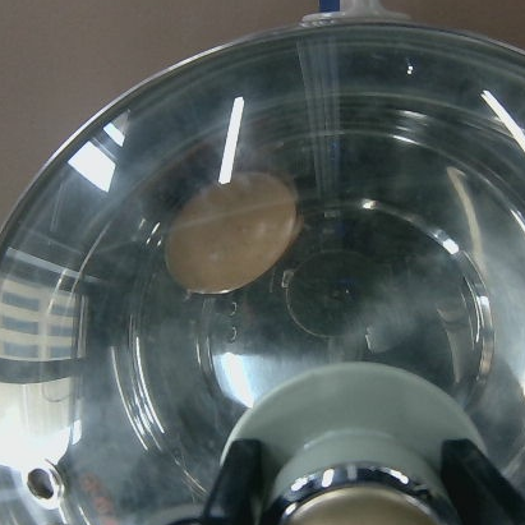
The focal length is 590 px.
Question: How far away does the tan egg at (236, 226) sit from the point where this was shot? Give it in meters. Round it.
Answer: I'd estimate 0.23 meters.

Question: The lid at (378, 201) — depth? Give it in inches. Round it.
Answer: The lid at (378, 201) sits about 10 inches away.

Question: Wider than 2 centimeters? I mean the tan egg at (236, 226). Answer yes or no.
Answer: yes

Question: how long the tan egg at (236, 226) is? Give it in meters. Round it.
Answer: Probably 0.06 meters.

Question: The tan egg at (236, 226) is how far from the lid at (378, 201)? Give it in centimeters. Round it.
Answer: About 6 centimeters, straight-line.

